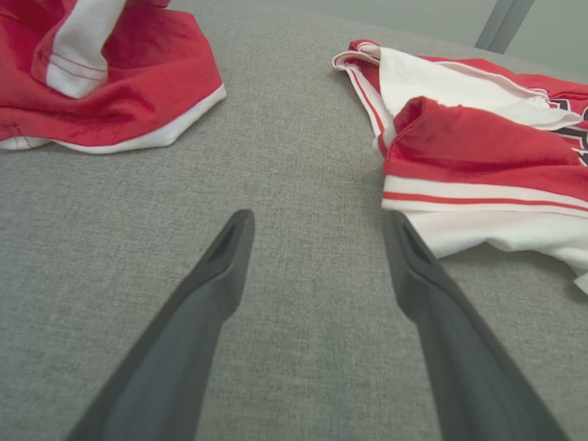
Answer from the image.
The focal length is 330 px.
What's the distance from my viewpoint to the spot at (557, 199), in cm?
Around 17.0 cm.

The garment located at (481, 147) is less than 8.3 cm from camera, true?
no

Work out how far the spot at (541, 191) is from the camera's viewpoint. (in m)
That's 0.174 m.

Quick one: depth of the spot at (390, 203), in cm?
It's roughly 15.3 cm from the lens.

